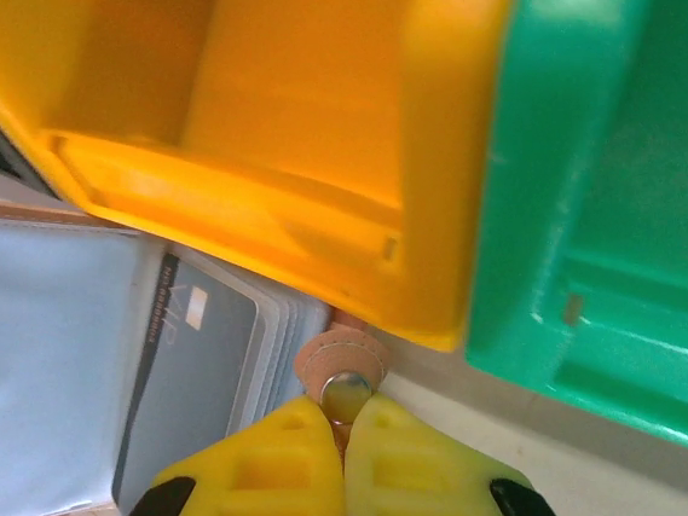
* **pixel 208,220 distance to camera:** 11 centimeters
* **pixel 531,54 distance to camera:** 4 centimeters
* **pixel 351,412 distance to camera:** 8 centimeters
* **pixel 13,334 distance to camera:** 15 centimeters
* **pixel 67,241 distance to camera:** 15 centimeters
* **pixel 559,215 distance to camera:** 6 centimeters
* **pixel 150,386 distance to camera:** 16 centimeters
